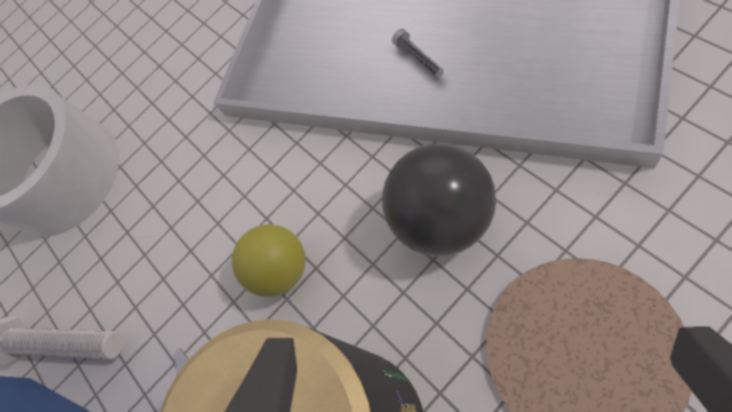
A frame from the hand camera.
From the look of it, the tray located at x=482, y=79 is 0.30 meters from the camera.
From the lens, the ball located at x=438, y=199 is about 0.22 meters away.
Along the camera's viewing axis, the coaster located at x=585, y=341 is 0.23 meters out.
Of point x=352, y=181 and point x=564, y=212, the more remote from the camera is point x=352, y=181.
The estimated distance from the ball located at x=438, y=199 to the bolt located at x=420, y=55 is 0.12 meters.
For point x=620, y=89 versus point x=321, y=1, closer to the camera is point x=620, y=89.
Looking through the camera, point x=195, y=72 is about 0.37 meters away.
In the depth comparison of point x=294, y=274 and the bolt located at x=420, y=55, the closer one is point x=294, y=274.
